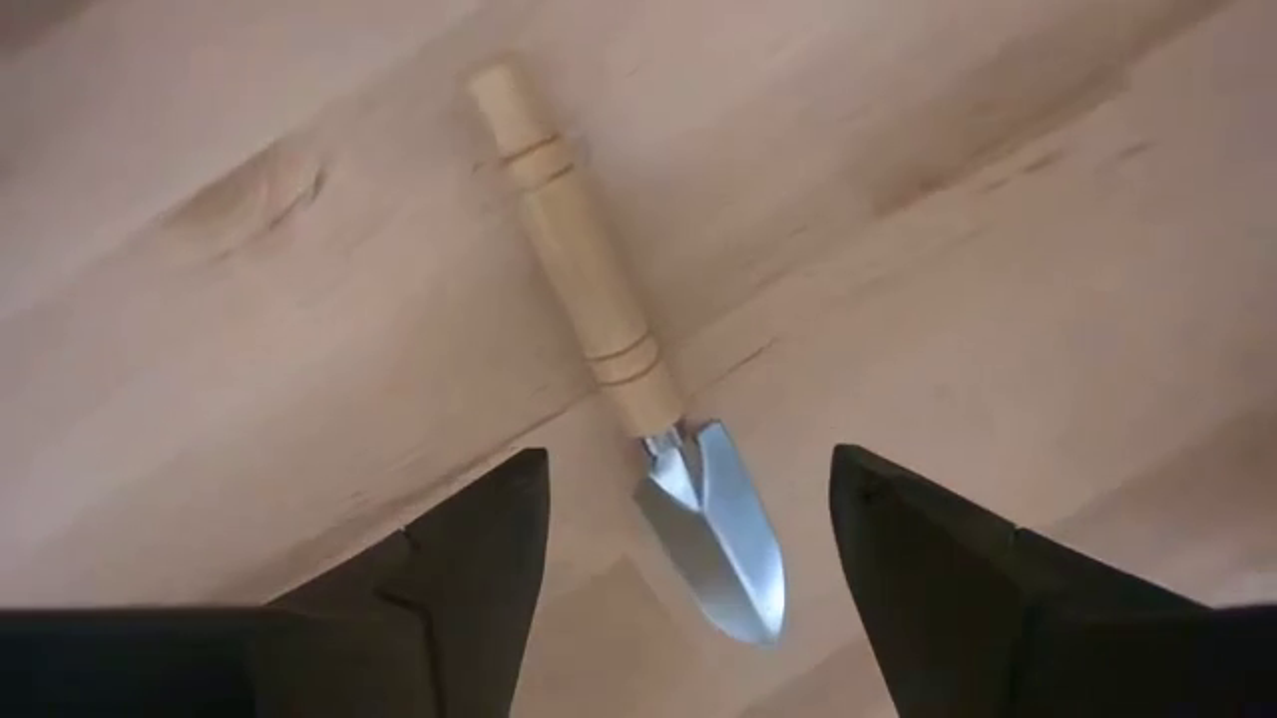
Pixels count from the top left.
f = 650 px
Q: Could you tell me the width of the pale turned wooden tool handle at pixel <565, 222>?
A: Something like 1.6 centimetres.
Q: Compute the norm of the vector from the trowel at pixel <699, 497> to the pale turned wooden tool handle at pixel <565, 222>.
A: The distance is about 8.3 centimetres.
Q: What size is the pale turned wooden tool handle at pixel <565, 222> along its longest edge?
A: 9.4 centimetres.
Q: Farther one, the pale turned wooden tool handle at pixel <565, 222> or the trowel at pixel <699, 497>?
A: The trowel is deeper.
